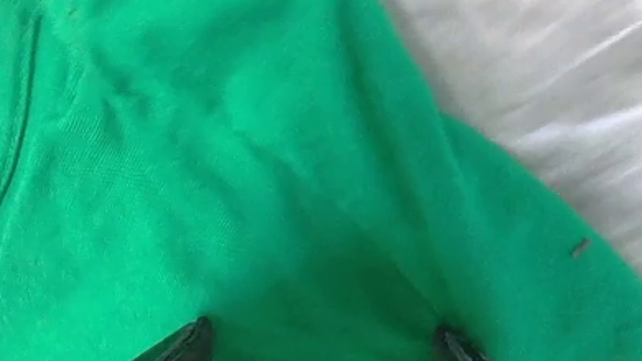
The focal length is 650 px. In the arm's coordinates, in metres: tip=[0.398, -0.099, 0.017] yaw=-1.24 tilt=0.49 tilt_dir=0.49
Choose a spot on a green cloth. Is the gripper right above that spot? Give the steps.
Green cloth: pixel (178, 119)
Spot straight below the gripper: (321, 338)
Offset right in the picture: about -0.031 m
Offset up in the picture: about 0.049 m
Picture right, in the arm's axes = (cos(yaw), sin(yaw)) = (cos(-1.24), sin(-1.24)) = (0.325, -0.946)
Picture up, in the arm's axes = (-sin(yaw), cos(yaw)) = (0.946, 0.325)
Move = offset right * picture right + offset up * picture up = -0.031 * (0.325, -0.946) + 0.049 * (0.946, 0.325) = (0.036, 0.045) m
New position = tip + move = (0.398, -0.099) + (0.036, 0.045) = (0.434, -0.054) m
Distance to move = sqrt(0.036^2 + 0.045^2) = 0.058 m
Lined up (within 0.02 m)? 0.058 >= 0.02, so no
